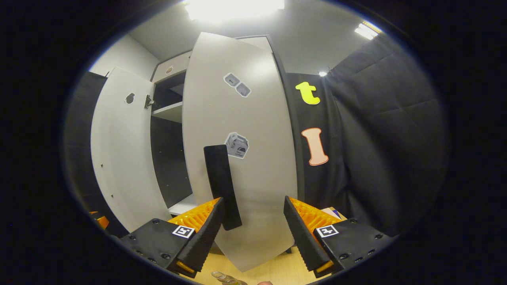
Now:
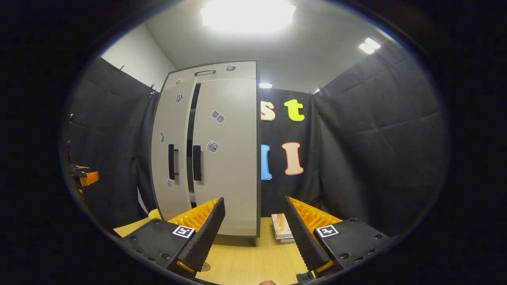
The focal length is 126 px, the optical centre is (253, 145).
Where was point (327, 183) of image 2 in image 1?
[354, 170]
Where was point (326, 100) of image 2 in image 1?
[341, 81]
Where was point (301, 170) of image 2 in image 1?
[326, 158]
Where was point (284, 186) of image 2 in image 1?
[310, 177]
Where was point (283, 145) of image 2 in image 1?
[303, 133]
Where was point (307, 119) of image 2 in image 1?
[323, 102]
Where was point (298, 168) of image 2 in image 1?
[322, 156]
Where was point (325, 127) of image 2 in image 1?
[344, 109]
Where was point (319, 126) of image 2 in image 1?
[337, 108]
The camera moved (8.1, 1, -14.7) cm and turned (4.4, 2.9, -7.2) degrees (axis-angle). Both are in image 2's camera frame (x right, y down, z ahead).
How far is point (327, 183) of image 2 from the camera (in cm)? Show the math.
Same point in image 1: (354, 170)
Lens distortion: too large to triangulate
Estimated depth ≈ 89.9 cm
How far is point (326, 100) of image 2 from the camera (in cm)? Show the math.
Same point in image 1: (341, 81)
Lens distortion: too large to triangulate
Estimated depth ≈ 98.9 cm
